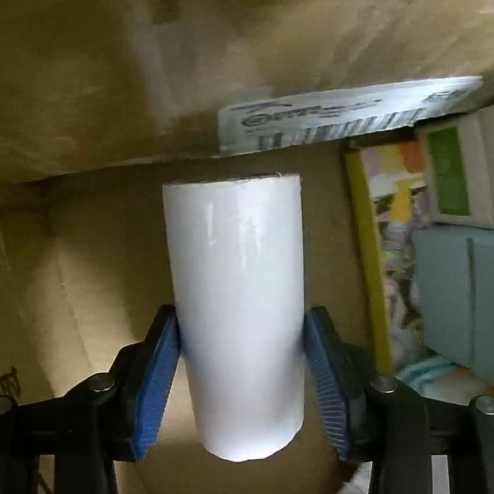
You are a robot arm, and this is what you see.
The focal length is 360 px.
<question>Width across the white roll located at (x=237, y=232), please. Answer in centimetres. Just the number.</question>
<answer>3.8</answer>
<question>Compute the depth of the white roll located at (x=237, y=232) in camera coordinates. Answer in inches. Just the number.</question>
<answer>3.7</answer>
